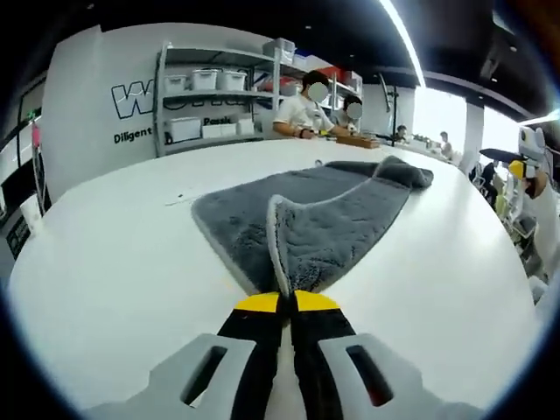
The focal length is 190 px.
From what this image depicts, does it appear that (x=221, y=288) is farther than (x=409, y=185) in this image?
No

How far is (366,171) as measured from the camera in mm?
412

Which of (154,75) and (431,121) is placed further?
(431,121)

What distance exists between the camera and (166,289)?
122mm

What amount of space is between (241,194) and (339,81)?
546.9 centimetres

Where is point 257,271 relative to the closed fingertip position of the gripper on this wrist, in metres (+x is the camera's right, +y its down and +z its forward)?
(-0.019, -0.001, 0.018)

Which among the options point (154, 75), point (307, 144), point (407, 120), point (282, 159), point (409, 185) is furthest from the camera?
point (407, 120)

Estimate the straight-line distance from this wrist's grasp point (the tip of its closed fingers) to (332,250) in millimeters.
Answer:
61

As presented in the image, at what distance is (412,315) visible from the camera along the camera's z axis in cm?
10.2

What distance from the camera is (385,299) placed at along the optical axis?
0.397ft

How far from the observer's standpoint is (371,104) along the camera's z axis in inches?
190.15

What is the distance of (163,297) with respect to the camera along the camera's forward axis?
0.114 m

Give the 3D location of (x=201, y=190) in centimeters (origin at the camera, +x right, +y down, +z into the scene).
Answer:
(-15.3, -3.6, 32.0)

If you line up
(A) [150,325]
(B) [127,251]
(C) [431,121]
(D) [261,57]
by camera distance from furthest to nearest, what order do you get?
(C) [431,121], (D) [261,57], (B) [127,251], (A) [150,325]

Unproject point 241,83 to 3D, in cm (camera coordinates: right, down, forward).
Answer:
(-51.2, -150.3, 180.2)

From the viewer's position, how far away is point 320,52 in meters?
3.004

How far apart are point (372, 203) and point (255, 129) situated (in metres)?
2.675

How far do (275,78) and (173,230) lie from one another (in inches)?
101.32

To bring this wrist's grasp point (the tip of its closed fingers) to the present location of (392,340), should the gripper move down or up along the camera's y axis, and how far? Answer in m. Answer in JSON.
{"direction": "down", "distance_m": 0.040}

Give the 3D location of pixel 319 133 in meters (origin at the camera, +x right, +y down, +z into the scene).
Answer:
(0.293, -0.622, 1.411)

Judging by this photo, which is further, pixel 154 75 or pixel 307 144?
pixel 154 75

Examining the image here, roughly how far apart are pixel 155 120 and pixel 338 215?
8.270 feet

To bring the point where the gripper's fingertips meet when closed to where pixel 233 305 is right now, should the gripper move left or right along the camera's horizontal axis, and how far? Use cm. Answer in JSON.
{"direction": "left", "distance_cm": 3.4}

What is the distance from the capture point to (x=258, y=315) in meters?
0.080

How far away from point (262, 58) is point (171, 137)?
1.557 metres

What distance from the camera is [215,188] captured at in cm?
32.5

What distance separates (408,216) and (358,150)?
78.1 cm
